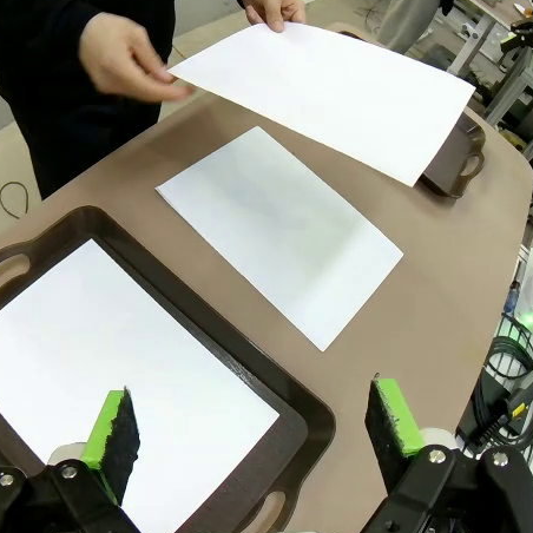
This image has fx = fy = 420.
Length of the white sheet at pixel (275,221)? Around 29.8 cm, longest side.
